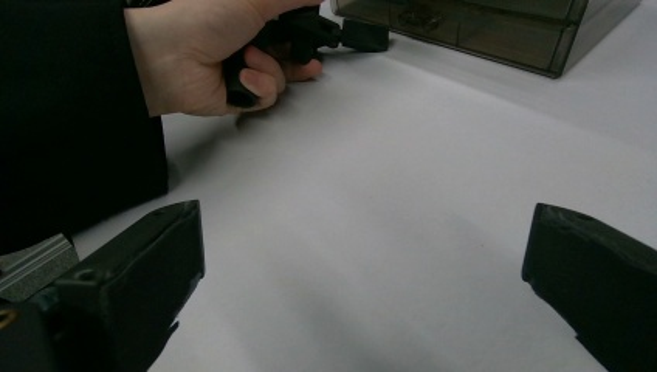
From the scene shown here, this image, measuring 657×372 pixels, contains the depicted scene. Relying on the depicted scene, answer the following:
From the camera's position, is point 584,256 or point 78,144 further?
point 78,144

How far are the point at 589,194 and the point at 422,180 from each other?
0.266 feet

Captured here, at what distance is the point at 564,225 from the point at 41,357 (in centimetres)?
9.7

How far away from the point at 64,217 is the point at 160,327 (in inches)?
7.33

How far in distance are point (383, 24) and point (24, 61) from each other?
268 mm

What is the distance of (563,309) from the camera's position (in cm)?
7.6

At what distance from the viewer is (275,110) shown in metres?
0.265

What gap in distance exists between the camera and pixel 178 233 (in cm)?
7.5

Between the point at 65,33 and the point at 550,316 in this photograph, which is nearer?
the point at 550,316

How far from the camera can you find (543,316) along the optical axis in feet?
0.447

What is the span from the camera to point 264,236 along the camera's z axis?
0.190 meters

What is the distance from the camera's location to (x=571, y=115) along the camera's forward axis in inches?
7.94

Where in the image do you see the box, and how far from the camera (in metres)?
[496, 30], 0.240 metres

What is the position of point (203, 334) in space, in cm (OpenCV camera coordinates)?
(-5.9, 7.1, 16.0)

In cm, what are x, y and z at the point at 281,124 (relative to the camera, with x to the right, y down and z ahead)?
(-3.5, -4.5, 25.2)

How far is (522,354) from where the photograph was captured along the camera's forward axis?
5.10 inches

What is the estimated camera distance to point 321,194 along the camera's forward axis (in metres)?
0.201

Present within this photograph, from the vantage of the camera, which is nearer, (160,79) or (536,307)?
(536,307)
